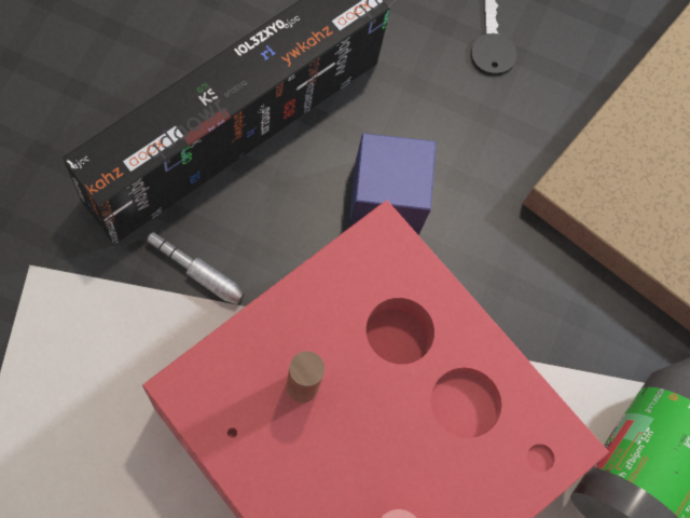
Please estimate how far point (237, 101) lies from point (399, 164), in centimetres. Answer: 9.3 centimetres.
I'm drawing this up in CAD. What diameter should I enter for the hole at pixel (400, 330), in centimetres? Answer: 3.3 centimetres.
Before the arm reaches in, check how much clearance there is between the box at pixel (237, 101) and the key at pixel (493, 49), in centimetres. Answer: 5.6 centimetres.
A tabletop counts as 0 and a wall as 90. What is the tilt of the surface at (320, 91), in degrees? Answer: 90 degrees.
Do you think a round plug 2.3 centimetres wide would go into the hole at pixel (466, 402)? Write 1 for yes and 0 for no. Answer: 1
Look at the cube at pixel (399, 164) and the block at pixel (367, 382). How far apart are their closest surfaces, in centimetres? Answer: 0.9 centimetres.
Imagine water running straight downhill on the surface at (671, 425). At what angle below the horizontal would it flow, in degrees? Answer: 24 degrees.
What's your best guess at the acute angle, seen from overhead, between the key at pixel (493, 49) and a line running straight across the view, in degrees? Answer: 81 degrees.
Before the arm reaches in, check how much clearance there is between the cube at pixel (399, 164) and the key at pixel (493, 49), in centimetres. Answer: 7.3 centimetres.
